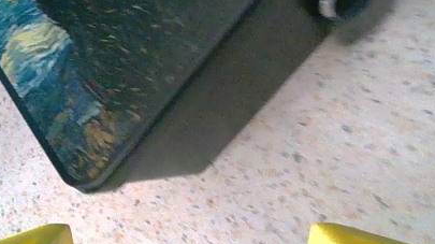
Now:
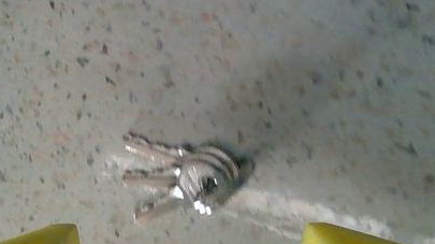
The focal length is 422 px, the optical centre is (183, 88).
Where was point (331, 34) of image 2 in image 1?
out of view
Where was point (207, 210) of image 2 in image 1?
out of view
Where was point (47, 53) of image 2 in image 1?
out of view
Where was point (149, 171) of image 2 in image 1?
out of view
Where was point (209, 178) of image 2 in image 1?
out of view
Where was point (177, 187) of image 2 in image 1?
out of view
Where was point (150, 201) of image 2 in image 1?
out of view
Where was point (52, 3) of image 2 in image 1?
out of view
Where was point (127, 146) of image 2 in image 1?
out of view
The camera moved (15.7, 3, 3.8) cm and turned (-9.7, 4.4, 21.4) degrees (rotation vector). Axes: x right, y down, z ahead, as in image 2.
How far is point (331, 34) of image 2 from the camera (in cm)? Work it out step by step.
Match in image 1: out of view, so can't triangulate
Estimated depth ~ 10.4 cm
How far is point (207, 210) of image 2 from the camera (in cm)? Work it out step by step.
Match in image 1: out of view, so can't triangulate
Estimated depth ~ 12.9 cm
